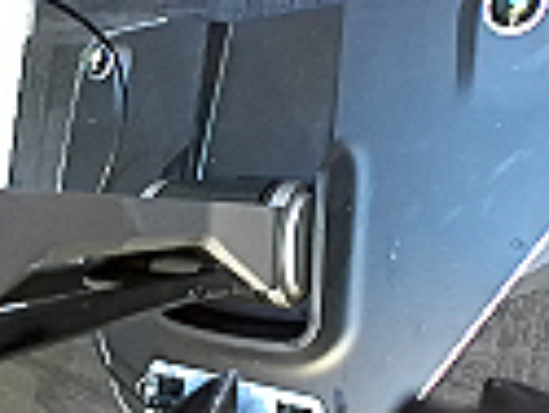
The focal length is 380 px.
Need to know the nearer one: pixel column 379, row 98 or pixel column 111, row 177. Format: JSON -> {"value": "pixel column 379, row 98"}
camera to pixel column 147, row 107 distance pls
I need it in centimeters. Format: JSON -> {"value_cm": 56.5}
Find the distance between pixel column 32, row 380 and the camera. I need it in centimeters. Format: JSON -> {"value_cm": 106.6}
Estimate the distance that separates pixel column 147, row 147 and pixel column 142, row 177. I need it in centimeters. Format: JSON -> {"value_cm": 4.5}
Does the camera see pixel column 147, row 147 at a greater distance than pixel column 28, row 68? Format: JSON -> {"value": false}
